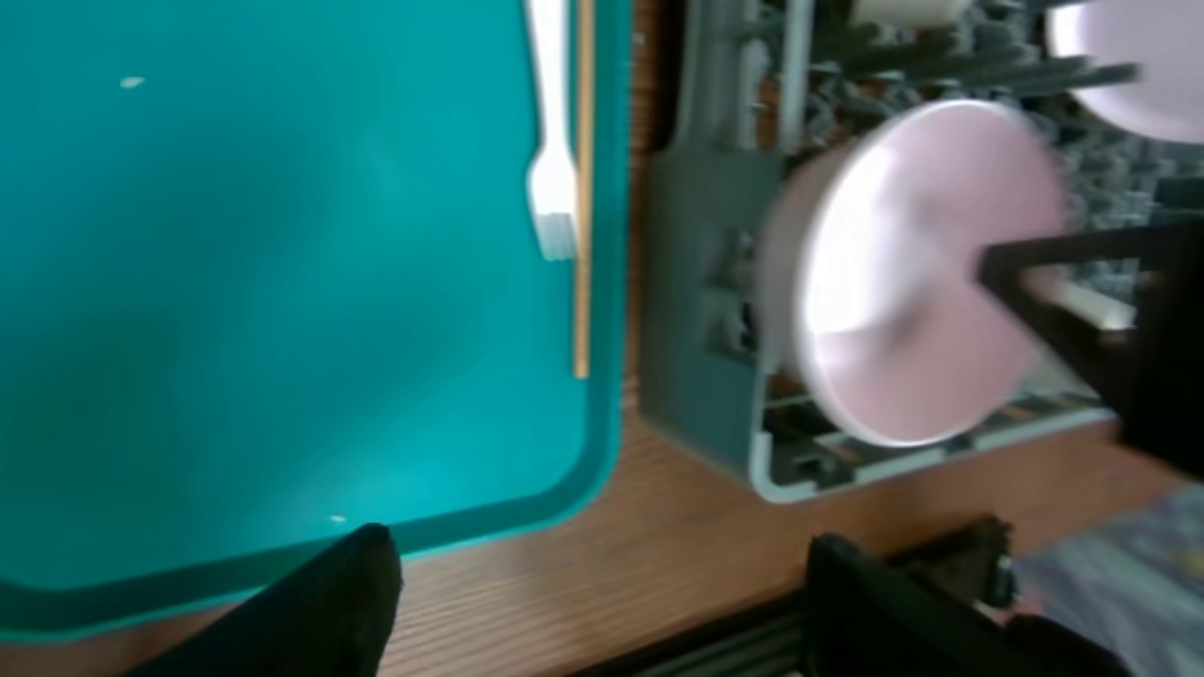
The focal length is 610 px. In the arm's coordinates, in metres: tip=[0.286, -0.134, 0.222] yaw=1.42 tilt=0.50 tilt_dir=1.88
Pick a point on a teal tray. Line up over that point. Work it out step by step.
Teal tray: pixel (286, 301)
Going straight down, the gripper lands at: (391, 307)
Gap right in the picture: about -0.044 m
Gap up in the picture: about 0.005 m
Picture right, in the arm's axes = (cos(yaw), sin(yaw)) = (cos(1.42), sin(1.42)) = (0.150, 0.989)
Picture up, in the arm's axes = (-sin(yaw), cos(yaw)) = (-0.989, 0.150)
Move = gap right * picture right + gap up * picture up = -0.044 * (0.150, 0.989) + 0.005 * (-0.989, 0.150) = (-0.012, -0.043) m
Goal = tip + move = (0.286, -0.134) + (-0.012, -0.043) = (0.274, -0.177) m
Length of the move = sqrt((-0.012)^2 + (-0.043)^2) = 0.045 m
Lined up already (within 0.02 m)? 0.045 >= 0.02, so no
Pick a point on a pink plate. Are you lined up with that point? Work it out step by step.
Pink plate: pixel (909, 354)
Going straight down, the gripper lands at: (391, 307)
Gap right in the picture: about 0.194 m
Gap up in the picture: about -0.013 m
Picture right, in the arm's axes = (cos(yaw), sin(yaw)) = (cos(1.42), sin(1.42)) = (0.150, 0.989)
Picture up, in the arm's axes = (-sin(yaw), cos(yaw)) = (-0.989, 0.150)
Move = gap right * picture right + gap up * picture up = 0.194 * (0.150, 0.989) + (-0.013) * (-0.989, 0.150) = (0.042, 0.190) m
Goal = tip + move = (0.286, -0.134) + (0.042, 0.190) = (0.328, 0.056) m
Length of the move = sqrt(0.042^2 + 0.190^2) = 0.195 m
Lined up (within 0.02 m)? 0.195 >= 0.02, so no
